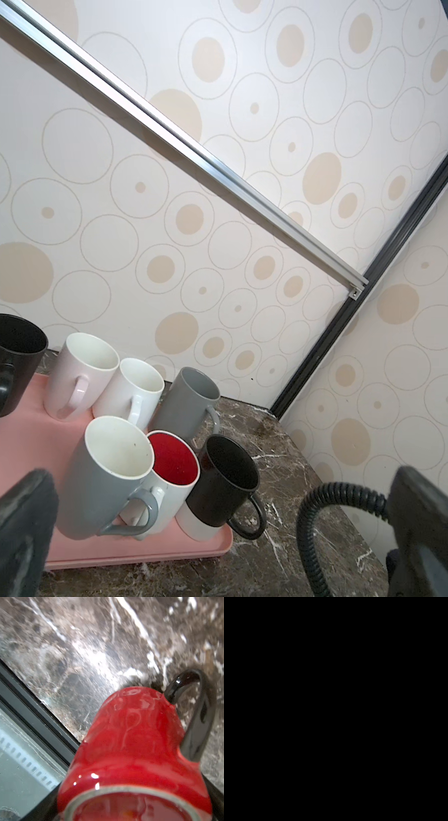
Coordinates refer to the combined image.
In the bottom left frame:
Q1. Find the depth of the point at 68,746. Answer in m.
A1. 0.201

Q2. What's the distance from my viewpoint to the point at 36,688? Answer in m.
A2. 0.181

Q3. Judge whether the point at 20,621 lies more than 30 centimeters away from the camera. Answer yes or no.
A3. No

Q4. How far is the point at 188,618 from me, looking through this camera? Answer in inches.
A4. 3.7

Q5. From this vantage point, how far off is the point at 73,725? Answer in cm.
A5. 18.3

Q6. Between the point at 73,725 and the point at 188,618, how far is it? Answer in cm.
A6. 17.2

